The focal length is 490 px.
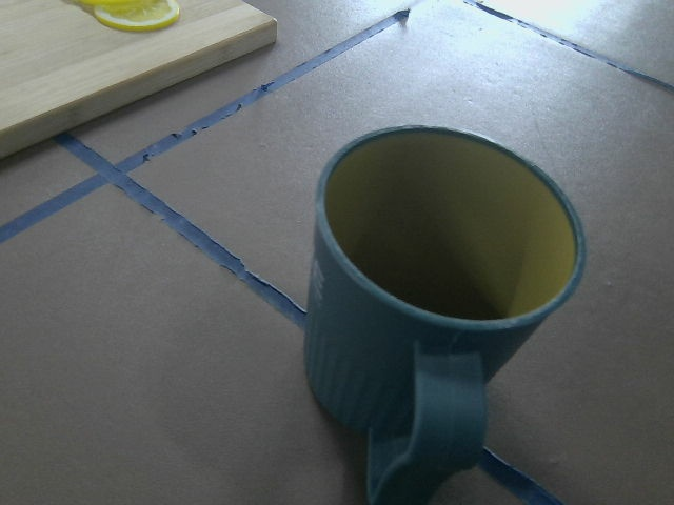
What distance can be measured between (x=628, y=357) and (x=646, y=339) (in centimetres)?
1.8

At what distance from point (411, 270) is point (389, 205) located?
0.038 m

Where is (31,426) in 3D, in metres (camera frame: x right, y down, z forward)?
(-0.115, 0.065, 0.183)

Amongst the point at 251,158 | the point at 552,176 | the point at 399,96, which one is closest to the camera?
the point at 251,158

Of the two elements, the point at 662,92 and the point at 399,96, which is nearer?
the point at 399,96

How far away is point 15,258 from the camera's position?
230mm

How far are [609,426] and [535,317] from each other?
124 mm

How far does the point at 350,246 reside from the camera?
197 mm

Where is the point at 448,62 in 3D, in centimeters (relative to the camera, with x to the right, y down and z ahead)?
(9.1, -15.8, 40.2)

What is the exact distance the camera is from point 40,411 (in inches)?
7.37

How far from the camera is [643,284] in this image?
0.270 metres

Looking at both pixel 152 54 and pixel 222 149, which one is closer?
pixel 222 149

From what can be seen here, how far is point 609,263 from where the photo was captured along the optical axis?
0.911 feet

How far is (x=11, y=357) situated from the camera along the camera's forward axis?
0.200m

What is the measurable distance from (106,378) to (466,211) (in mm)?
159

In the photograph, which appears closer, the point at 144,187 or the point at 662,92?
the point at 144,187

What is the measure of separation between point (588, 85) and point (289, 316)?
33.8cm

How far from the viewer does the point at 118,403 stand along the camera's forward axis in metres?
0.193

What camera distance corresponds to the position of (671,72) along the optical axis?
446 millimetres

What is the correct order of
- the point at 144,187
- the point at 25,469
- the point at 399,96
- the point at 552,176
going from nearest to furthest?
the point at 25,469
the point at 144,187
the point at 552,176
the point at 399,96

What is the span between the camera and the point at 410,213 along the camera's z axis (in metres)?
0.195

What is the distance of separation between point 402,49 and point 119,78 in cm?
22.4

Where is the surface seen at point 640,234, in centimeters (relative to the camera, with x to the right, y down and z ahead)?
(18.4, -1.3, 29.7)
